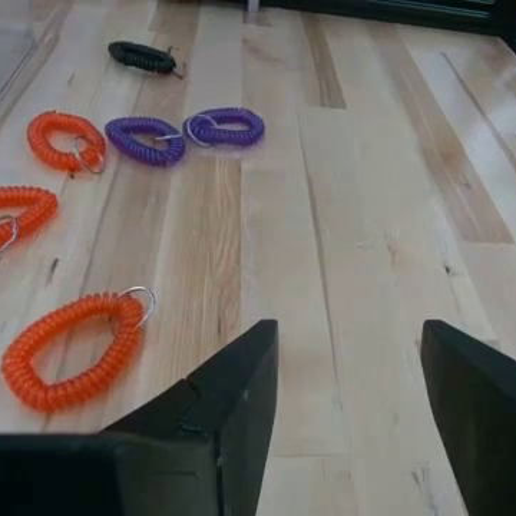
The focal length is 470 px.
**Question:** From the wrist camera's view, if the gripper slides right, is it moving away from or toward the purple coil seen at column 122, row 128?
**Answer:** away from

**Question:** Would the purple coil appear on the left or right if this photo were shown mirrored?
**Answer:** right

